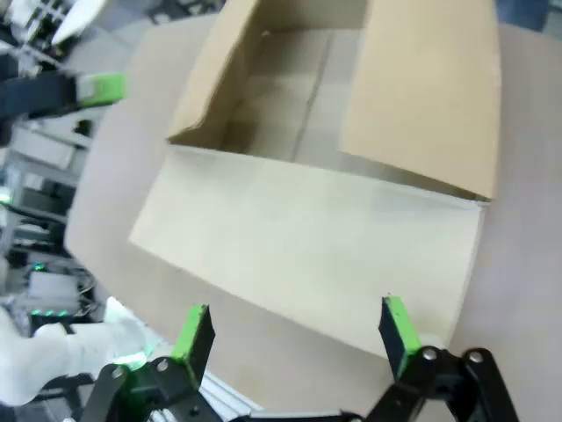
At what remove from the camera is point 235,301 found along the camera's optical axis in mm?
400

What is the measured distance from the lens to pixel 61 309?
1.660 m

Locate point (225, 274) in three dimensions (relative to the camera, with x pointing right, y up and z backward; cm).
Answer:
(-5.1, -5.0, -27.8)

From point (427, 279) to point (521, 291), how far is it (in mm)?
152

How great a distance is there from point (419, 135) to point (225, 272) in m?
0.197

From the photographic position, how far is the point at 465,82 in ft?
0.685

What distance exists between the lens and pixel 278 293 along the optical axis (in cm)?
25.1

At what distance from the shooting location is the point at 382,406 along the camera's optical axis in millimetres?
71

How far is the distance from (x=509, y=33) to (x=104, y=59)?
3103 mm

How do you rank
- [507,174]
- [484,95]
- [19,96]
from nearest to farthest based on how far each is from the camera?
[19,96] < [484,95] < [507,174]

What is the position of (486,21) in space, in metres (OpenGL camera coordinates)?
(0.189, 0.181, -0.210)

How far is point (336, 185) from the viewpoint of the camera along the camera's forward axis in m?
0.261

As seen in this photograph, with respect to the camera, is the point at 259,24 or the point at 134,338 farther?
the point at 134,338

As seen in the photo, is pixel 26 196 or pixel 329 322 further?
pixel 26 196

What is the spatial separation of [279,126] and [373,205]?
0.729ft

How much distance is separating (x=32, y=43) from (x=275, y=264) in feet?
14.498

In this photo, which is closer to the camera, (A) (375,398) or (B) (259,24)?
(A) (375,398)

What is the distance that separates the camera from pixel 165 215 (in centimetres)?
33.3

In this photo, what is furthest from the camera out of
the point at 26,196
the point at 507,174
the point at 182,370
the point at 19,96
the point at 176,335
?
the point at 26,196

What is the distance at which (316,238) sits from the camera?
0.253 meters

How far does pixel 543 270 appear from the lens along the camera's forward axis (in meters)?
0.246

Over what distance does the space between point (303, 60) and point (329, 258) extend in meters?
0.315

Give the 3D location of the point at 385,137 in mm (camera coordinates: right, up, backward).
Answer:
(74, 57, -214)
